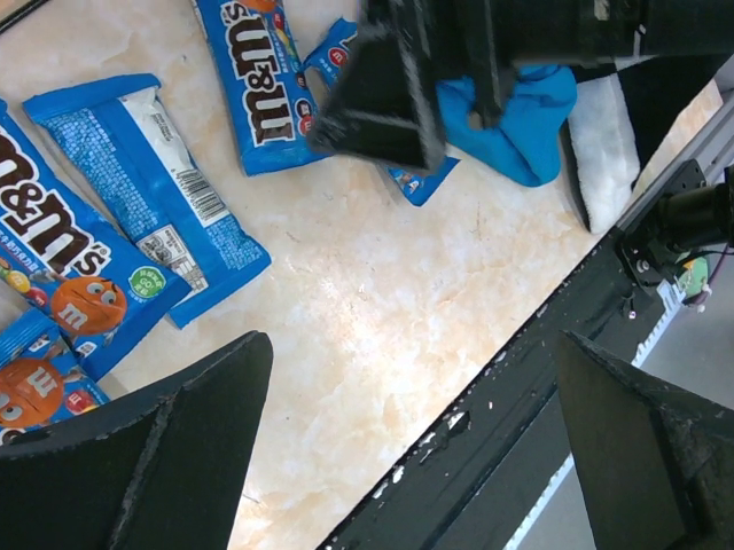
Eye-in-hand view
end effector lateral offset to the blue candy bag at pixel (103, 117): left: 6 inches
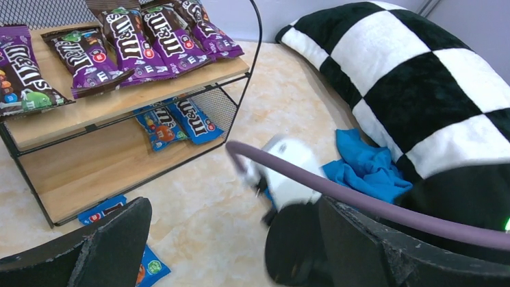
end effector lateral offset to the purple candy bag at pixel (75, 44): left: 7 inches
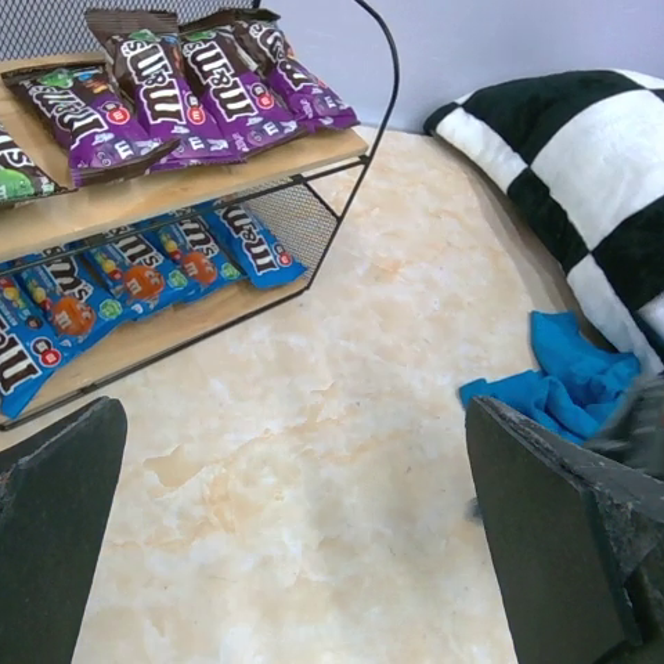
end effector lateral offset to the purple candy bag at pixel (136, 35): left: 4 inches
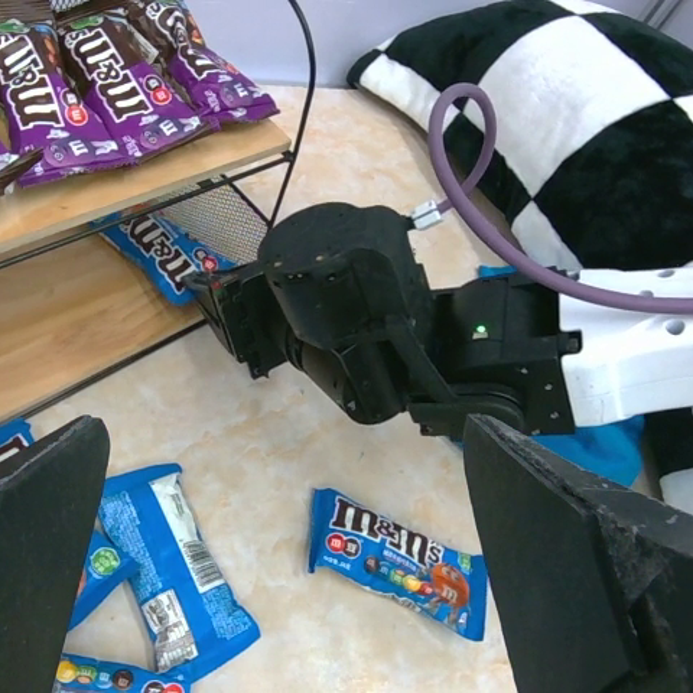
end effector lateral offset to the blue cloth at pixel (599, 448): right: 10 inches
